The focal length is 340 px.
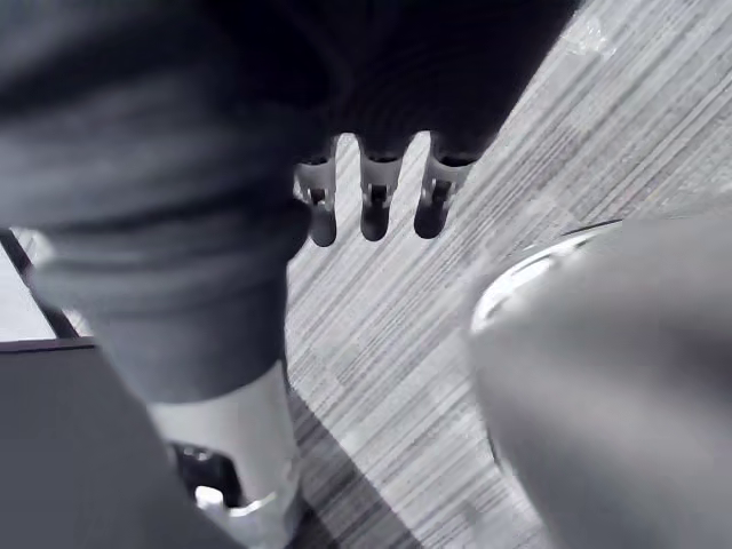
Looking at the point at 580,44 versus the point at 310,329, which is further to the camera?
the point at 310,329

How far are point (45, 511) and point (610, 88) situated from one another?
0.801 metres

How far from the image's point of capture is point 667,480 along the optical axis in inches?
6.59

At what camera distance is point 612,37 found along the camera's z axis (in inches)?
17.89

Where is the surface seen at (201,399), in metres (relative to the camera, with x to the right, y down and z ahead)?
(-0.029, 0.021, 0.065)

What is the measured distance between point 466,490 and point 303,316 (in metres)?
0.396

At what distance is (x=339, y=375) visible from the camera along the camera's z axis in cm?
63.0

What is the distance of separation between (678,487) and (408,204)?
0.472 m

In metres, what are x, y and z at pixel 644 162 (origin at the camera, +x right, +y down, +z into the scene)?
(0.371, -0.160, 0.445)

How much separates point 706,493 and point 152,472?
487 millimetres

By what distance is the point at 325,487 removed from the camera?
0.647 metres

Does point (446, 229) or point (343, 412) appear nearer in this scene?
point (446, 229)

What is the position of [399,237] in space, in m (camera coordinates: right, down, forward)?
(0.071, -0.082, 0.574)

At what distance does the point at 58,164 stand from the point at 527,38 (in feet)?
0.252

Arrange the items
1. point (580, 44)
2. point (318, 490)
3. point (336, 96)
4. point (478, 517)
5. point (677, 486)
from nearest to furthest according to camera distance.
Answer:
point (336, 96) → point (677, 486) → point (580, 44) → point (478, 517) → point (318, 490)

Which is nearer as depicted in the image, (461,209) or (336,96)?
(336,96)

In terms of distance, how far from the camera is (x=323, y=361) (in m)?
0.642

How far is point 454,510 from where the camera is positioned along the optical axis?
553mm

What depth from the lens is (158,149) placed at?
4.3cm

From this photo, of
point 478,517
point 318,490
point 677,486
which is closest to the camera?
point 677,486

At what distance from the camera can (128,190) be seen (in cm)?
4.4

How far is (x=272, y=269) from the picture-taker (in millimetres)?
61

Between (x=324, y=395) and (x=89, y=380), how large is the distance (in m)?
0.356
